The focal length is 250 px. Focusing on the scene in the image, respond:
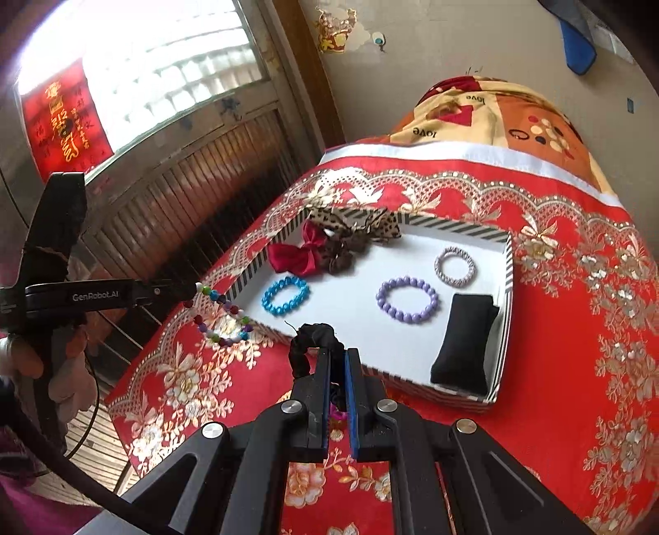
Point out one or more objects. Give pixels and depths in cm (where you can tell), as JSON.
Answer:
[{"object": "leopard-print bow", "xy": [354, 230], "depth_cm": 36.5}, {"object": "red patterned cloth", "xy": [576, 329]}, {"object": "red bow", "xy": [294, 252], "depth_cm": 35.6}, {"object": "silver bracelet", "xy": [455, 265]}, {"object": "black cushion", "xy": [463, 342], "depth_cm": 20.2}, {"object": "folded blanket", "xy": [494, 115], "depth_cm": 39.5}]

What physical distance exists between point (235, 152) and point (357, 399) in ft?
2.172

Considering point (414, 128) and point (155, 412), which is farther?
point (414, 128)

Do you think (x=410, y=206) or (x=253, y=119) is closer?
(x=410, y=206)

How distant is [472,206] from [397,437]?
406 millimetres

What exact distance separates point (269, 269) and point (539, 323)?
1.224 feet

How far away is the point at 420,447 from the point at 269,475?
4.1cm

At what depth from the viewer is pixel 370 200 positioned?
445 millimetres

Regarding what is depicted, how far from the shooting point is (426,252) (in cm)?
32.6

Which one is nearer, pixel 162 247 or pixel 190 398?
pixel 190 398

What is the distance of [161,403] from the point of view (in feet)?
0.899

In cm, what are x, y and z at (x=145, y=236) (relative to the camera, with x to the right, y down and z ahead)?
(-39.1, -11.6, 42.1)

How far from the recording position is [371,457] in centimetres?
6.5

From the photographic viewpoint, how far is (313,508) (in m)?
0.163

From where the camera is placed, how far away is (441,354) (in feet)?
0.679

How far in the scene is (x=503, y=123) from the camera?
38.4cm

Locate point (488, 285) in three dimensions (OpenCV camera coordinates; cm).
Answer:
(18.8, -0.8, 26.4)

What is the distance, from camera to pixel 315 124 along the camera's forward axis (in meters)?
0.718
